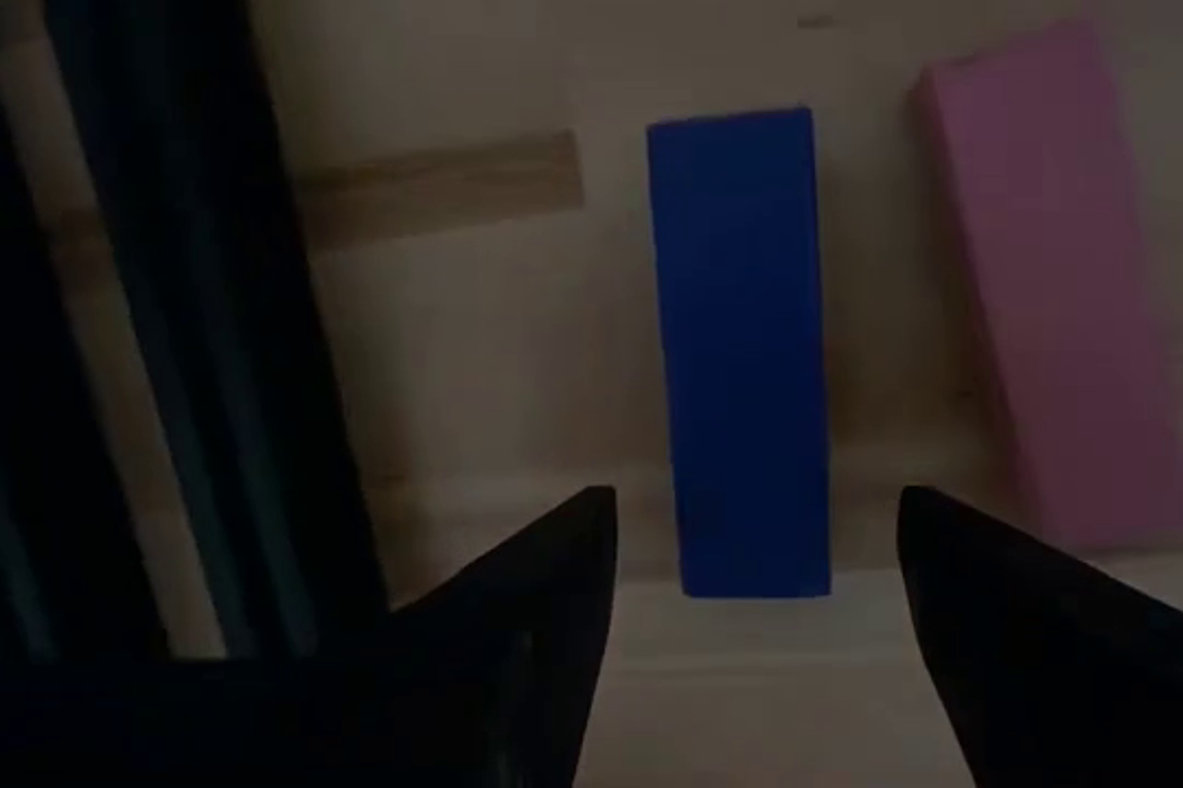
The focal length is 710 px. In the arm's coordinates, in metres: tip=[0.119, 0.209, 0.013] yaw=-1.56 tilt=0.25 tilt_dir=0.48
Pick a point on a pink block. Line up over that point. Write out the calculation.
Pink block: pixel (1052, 285)
Going straight down, the gripper lands at: (764, 512)
Gap right in the image: about 0.044 m
Gap up in the image: about 0.037 m
Image right, in the arm's axes = (cos(yaw), sin(yaw)) = (cos(-1.56), sin(-1.56)) = (0.011, -1.000)
Image up, in the arm's axes = (-sin(yaw), cos(yaw)) = (1.000, 0.011)
Move = gap right * image right + gap up * image up = 0.044 * (0.011, -1.000) + 0.037 * (1.000, 0.011) = (0.037, -0.044) m
Target = tip + move = (0.119, 0.209) + (0.037, -0.044) = (0.156, 0.165) m
Distance to move = sqrt(0.037^2 + (-0.044)^2) = 0.057 m
Lined up already (within 0.02 m)? 0.057 >= 0.02, so no
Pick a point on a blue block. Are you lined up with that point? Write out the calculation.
Blue block: pixel (739, 349)
Going straight down, the gripper lands at: (764, 512)
Gap right in the image: about -0.004 m
Gap up in the image: about 0.027 m
Image right, in the arm's axes = (cos(yaw), sin(yaw)) = (cos(-1.56), sin(-1.56)) = (0.011, -1.000)
Image up, in the arm's axes = (-sin(yaw), cos(yaw)) = (1.000, 0.011)
Move = gap right * image right + gap up * image up = -0.004 * (0.011, -1.000) + 0.027 * (1.000, 0.011) = (0.027, 0.004) m
Target = tip + move = (0.119, 0.209) + (0.027, 0.004) = (0.146, 0.213) m
Distance to move = sqrt(0.027^2 + 0.004^2) = 0.027 m
Lined up (within 0.02 m)? 0.027 >= 0.02, so no
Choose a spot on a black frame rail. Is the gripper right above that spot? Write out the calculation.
Black frame rail: pixel (169, 329)
Going straight down, the gripper lands at: (764, 512)
Gap right in the image: about -0.110 m
Gap up in the image: about 0.031 m
Image right, in the arm's axes = (cos(yaw), sin(yaw)) = (cos(-1.56), sin(-1.56)) = (0.011, -1.000)
Image up, in the arm's axes = (-sin(yaw), cos(yaw)) = (1.000, 0.011)
Move = gap right * image right + gap up * image up = -0.110 * (0.011, -1.000) + 0.031 * (1.000, 0.011) = (0.030, 0.110) m
Target = tip + move = (0.119, 0.209) + (0.030, 0.110) = (0.149, 0.319) m
Distance to move = sqrt(0.030^2 + 0.110^2) = 0.114 m
Lined up (within 0.02 m)? 0.114 >= 0.02, so no
